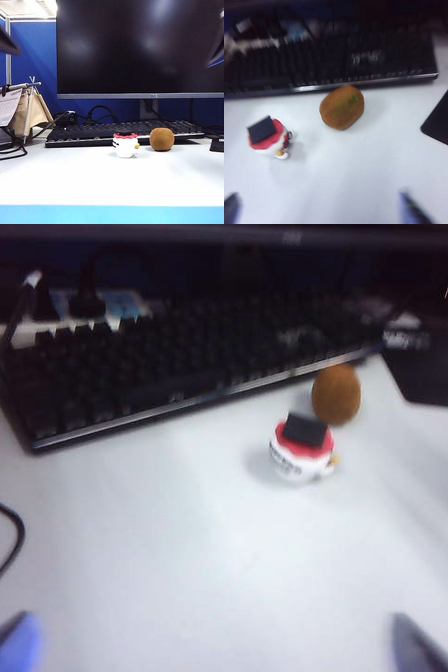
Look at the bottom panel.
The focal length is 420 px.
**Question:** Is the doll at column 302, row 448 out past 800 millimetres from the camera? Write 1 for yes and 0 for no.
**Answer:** 0

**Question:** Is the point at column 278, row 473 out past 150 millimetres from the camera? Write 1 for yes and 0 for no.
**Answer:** 1

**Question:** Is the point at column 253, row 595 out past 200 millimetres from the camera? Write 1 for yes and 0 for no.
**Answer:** 1

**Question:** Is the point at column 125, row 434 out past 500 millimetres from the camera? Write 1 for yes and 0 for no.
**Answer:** 0

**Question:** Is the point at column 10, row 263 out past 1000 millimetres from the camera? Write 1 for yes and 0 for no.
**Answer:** 0

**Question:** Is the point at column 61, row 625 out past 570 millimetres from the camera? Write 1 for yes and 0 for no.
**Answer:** 0

